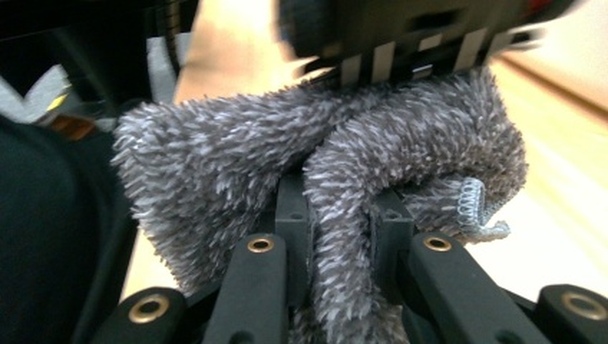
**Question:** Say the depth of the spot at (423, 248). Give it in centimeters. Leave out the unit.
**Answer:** 6.7

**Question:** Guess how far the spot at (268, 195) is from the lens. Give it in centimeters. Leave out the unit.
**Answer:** 8.8

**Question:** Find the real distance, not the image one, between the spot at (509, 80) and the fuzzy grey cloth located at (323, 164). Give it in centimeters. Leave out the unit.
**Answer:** 22.6

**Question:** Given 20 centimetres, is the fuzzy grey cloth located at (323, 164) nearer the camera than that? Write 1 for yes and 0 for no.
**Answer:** 1

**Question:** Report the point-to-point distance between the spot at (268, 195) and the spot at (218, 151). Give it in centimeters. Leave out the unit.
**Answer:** 1.9

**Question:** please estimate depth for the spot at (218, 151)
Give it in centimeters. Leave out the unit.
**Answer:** 7.9

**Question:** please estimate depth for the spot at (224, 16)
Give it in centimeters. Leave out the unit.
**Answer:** 33.5

